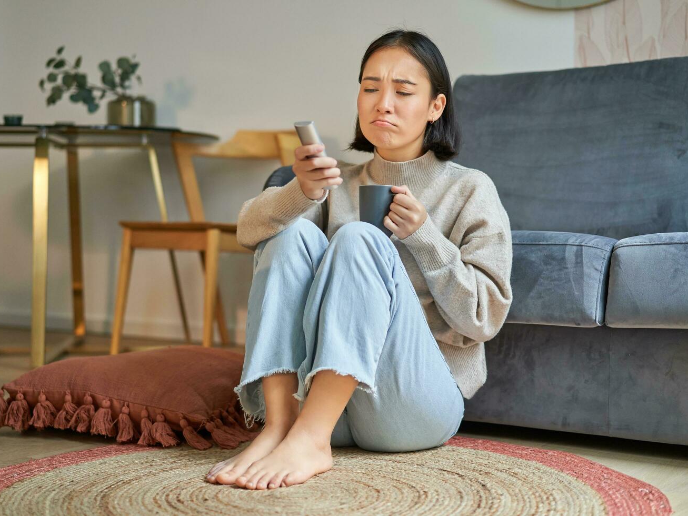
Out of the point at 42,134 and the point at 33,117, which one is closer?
the point at 42,134

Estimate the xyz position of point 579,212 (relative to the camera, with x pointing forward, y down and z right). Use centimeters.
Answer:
(193, -11, 57)

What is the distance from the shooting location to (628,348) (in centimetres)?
151

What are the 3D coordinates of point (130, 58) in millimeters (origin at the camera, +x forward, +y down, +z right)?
(3261, -822, -880)

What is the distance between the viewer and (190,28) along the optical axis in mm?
3156

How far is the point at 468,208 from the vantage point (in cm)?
143

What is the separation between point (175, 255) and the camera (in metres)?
3.24

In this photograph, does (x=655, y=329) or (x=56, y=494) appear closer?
(x=56, y=494)

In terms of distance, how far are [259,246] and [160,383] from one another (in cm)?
40

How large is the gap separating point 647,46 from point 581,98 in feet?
1.57

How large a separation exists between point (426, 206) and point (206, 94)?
187 centimetres

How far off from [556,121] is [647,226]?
365mm

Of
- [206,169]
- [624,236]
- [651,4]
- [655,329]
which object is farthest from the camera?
[206,169]

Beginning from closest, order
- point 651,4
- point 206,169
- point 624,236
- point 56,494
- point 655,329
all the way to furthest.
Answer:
point 56,494 → point 655,329 → point 624,236 → point 651,4 → point 206,169

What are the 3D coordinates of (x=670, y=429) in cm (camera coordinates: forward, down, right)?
(147, 32, 60)

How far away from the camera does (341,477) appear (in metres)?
1.24

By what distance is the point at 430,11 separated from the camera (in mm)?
2673

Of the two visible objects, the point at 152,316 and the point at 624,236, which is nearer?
the point at 624,236

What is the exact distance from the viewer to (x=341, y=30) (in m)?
2.85

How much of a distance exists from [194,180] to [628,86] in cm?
163

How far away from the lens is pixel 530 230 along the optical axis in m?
1.91

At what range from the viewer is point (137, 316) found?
10.8 ft

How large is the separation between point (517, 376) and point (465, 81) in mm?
947
